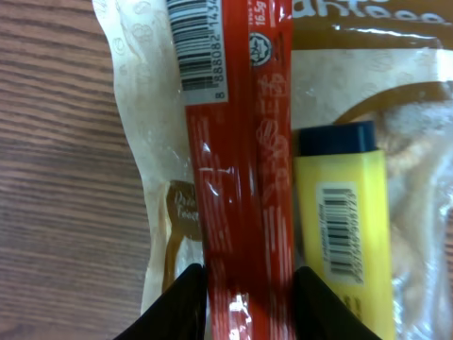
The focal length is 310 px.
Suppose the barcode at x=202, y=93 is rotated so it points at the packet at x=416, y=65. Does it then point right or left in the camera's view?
right
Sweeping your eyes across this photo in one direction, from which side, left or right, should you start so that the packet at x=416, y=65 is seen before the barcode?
right
